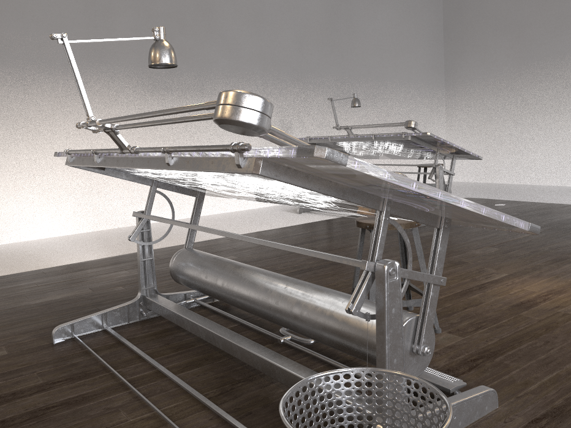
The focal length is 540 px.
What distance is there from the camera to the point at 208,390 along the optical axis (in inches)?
81.7

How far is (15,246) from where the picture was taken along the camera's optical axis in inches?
210

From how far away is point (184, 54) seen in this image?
21.2 ft

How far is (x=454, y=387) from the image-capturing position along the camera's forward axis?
6.01 ft

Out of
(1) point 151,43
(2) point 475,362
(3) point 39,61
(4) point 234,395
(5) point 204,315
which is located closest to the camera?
(4) point 234,395

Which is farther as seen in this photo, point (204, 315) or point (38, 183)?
point (38, 183)

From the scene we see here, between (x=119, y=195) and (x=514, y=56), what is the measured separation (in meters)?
6.36

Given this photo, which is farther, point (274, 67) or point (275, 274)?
point (274, 67)

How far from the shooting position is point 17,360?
246cm

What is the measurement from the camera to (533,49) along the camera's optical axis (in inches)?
320

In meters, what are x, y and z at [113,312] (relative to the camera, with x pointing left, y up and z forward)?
(0.88, -0.50, 2.83)

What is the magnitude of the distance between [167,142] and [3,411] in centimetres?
472

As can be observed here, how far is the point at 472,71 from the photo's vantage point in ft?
29.6

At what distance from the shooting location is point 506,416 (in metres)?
1.79

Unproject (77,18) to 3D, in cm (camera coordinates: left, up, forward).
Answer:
(223, 209, 569)

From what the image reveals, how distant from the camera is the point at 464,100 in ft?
30.2

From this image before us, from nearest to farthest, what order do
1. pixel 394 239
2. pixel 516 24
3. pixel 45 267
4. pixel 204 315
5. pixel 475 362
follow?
pixel 475 362, pixel 204 315, pixel 45 267, pixel 394 239, pixel 516 24

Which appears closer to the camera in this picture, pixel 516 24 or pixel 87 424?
pixel 87 424

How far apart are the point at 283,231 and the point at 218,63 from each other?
259cm

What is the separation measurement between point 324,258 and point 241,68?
576 cm

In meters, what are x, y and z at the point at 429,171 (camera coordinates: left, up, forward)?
(-2.52, 0.75, 9.41)

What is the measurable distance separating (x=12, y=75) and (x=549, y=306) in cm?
518

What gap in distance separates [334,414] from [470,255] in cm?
299
